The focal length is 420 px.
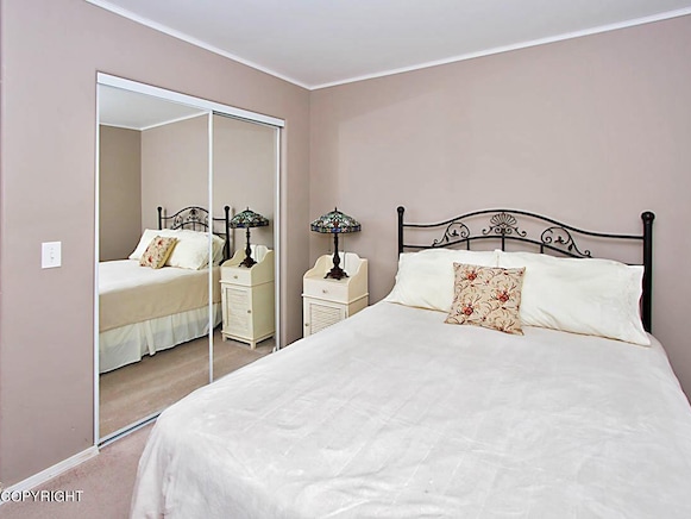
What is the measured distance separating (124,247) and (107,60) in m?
1.01

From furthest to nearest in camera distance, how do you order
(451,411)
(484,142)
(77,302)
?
(484,142), (77,302), (451,411)

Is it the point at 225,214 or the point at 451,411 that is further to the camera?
the point at 225,214

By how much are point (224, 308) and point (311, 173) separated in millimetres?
1500

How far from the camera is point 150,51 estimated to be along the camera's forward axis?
2.43 meters

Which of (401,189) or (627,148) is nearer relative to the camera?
(627,148)

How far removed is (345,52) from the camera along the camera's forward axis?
2.96 metres

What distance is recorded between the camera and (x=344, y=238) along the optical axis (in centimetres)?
370

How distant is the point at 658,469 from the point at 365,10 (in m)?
2.37

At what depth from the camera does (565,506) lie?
976 mm

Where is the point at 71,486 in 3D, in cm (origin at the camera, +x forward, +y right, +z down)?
(201, -134, 111)

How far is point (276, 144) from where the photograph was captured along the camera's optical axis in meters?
3.51

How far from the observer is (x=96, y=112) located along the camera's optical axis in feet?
7.06

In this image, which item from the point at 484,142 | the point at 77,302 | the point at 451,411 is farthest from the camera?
the point at 484,142

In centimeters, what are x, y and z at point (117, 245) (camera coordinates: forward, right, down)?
(236, -131, -8)

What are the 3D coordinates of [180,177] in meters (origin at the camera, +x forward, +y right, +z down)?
(2.73, -1.09, -0.54)

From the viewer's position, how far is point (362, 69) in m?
3.31

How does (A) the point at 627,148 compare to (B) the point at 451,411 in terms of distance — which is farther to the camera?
(A) the point at 627,148

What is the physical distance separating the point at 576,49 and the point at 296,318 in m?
2.85

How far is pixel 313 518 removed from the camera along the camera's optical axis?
0.98 m

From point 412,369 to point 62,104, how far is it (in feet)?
6.82

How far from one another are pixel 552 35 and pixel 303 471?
2.88 m

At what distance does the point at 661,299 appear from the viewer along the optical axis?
250 centimetres
